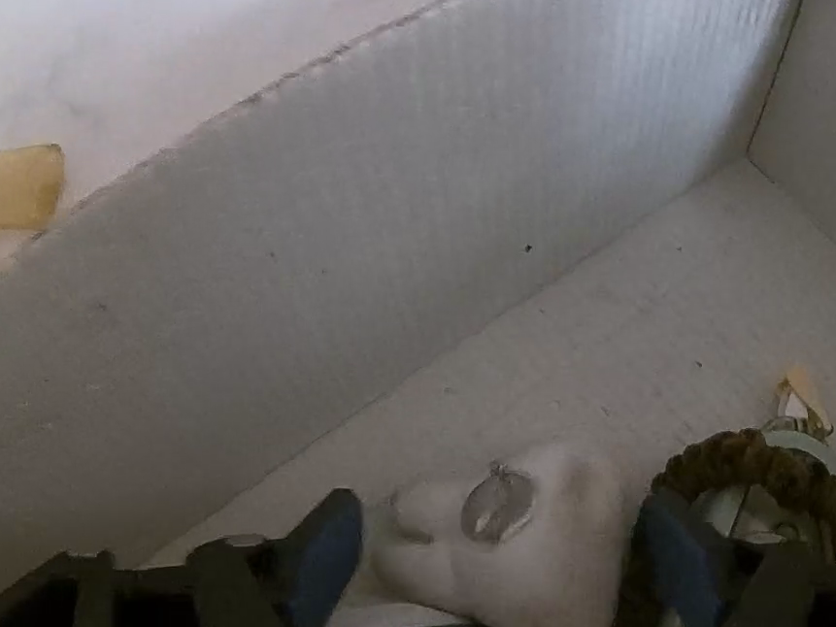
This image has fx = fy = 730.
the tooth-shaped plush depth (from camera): 6 inches.
